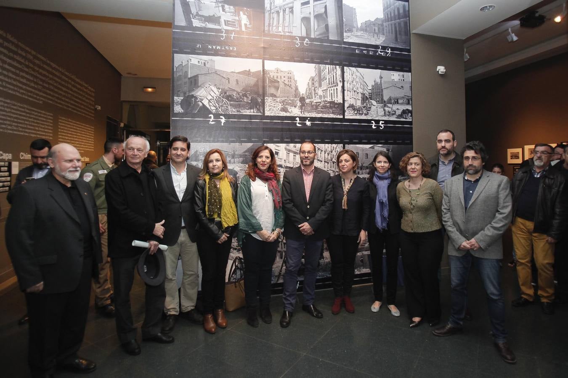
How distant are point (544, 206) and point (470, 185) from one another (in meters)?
1.38

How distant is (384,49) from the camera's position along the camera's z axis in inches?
166

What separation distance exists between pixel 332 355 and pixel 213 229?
1.47 metres

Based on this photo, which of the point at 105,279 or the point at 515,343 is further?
the point at 105,279

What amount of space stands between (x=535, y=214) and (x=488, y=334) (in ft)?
4.88

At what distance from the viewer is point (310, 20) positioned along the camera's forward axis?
388 centimetres

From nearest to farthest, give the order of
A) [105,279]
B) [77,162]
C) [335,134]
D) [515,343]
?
[77,162], [515,343], [105,279], [335,134]

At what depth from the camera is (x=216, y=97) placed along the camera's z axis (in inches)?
139

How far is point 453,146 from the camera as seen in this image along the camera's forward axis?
330 cm

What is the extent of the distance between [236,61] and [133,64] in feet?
16.1

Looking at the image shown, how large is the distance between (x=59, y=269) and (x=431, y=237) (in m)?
3.04

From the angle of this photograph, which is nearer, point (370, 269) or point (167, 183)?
point (167, 183)

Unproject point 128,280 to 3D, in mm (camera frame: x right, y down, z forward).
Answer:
(-1294, 760, 2498)

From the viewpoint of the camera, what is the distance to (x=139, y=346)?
2.57m

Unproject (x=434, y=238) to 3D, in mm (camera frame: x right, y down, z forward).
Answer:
(1430, 469, 2852)

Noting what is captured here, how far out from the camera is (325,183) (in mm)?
3125

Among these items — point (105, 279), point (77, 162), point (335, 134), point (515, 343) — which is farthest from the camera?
point (335, 134)

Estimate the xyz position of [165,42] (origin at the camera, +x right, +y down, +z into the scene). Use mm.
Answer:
(-2299, -2856, 5859)

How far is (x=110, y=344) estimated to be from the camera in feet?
8.69

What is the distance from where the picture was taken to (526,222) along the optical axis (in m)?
3.43

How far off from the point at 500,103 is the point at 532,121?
1022 mm

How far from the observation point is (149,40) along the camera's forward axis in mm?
5758

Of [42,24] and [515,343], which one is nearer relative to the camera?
[515,343]
